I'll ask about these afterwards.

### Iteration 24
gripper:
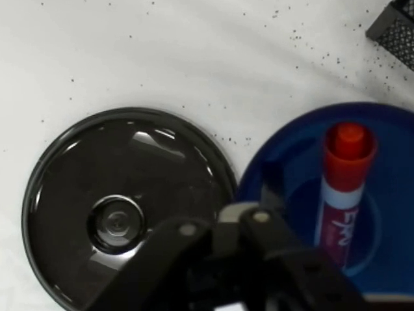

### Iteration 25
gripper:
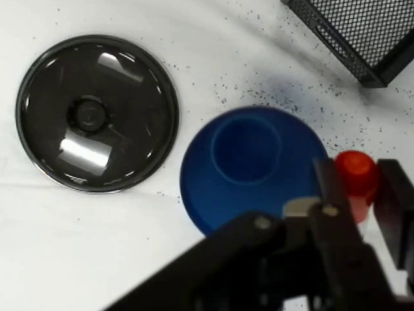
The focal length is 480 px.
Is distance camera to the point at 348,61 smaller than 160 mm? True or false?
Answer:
false
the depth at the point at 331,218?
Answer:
122 mm
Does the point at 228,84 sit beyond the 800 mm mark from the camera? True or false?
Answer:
false
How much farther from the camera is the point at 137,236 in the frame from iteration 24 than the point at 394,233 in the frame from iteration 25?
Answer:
132 mm
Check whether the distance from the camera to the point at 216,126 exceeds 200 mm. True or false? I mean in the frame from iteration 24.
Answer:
true
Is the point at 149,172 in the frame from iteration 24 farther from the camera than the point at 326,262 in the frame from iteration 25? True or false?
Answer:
true
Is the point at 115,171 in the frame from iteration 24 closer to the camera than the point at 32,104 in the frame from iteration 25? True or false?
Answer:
true
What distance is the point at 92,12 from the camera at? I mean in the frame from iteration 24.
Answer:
279 mm
